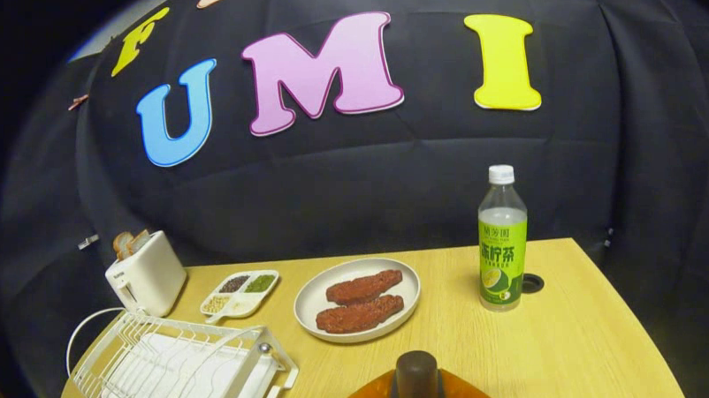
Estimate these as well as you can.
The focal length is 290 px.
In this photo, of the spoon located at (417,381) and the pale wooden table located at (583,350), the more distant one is the pale wooden table.
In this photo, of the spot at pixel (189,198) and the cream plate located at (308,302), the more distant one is the spot at pixel (189,198).
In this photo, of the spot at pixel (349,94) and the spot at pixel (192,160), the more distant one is the spot at pixel (192,160).
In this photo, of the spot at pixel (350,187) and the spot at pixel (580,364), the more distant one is the spot at pixel (350,187).
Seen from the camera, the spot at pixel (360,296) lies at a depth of 41.3 cm.
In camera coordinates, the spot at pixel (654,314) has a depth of 37.1 cm.
